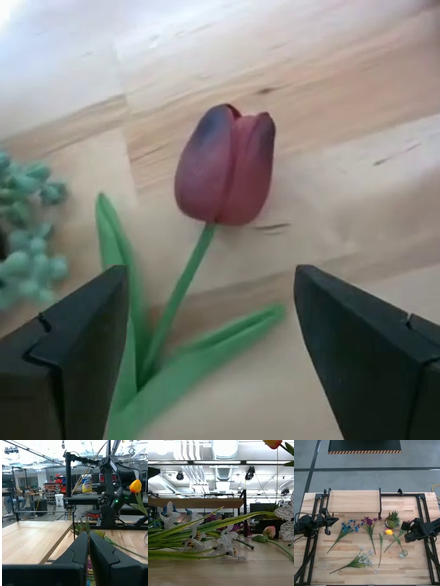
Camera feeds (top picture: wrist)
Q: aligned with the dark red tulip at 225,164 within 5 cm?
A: yep
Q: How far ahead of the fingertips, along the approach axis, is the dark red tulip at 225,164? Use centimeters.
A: 4.6 cm
